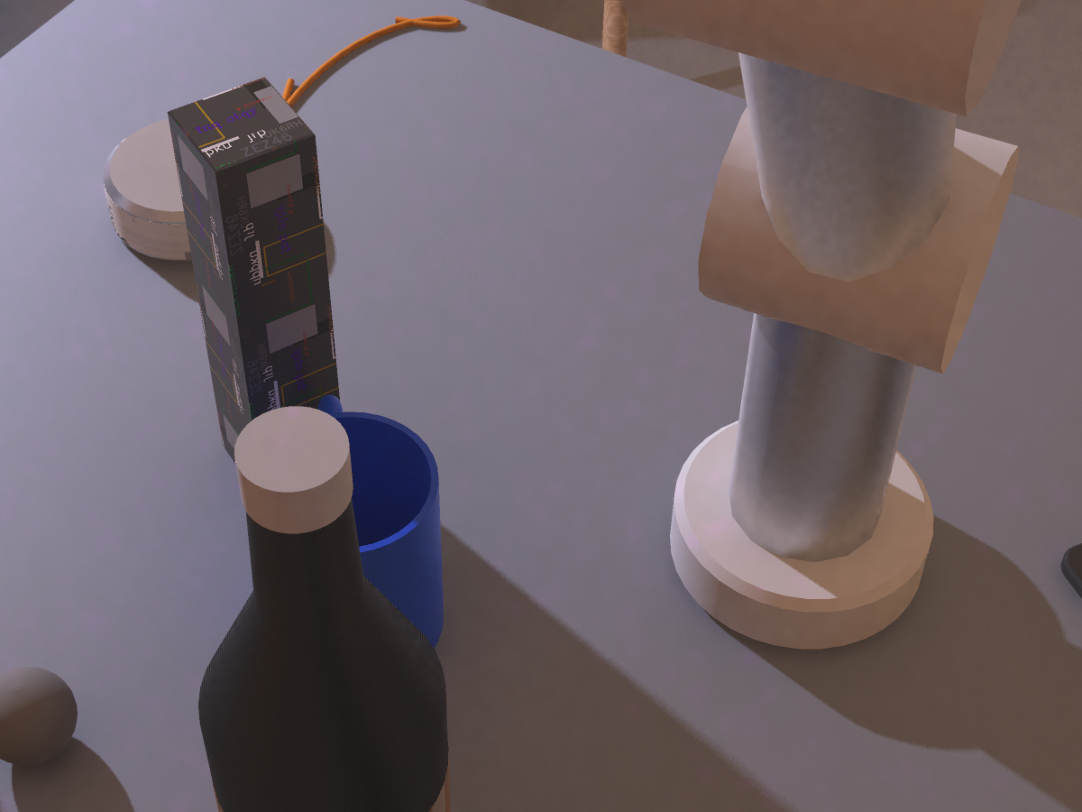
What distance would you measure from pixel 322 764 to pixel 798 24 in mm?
249

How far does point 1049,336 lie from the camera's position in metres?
0.94

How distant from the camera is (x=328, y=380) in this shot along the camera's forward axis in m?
0.82

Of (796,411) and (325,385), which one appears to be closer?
(796,411)

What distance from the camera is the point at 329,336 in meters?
0.81

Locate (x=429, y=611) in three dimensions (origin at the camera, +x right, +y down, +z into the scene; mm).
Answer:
(-47, 87, 780)

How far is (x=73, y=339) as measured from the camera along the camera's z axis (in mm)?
928

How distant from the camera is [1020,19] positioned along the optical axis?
2285mm

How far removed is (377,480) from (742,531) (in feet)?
0.53

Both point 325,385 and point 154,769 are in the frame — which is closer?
point 154,769

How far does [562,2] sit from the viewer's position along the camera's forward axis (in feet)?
7.52

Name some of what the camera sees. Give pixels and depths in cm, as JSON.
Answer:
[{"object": "bottle", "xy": [317, 649], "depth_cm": 52.0}]

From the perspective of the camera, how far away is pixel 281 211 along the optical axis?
74.1 centimetres

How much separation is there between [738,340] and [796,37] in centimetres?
46.6

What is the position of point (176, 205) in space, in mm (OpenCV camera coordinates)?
(-188, -103, 946)

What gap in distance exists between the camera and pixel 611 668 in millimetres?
799

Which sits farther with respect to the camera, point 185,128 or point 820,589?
point 820,589

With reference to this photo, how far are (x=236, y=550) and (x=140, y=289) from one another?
18.4 cm
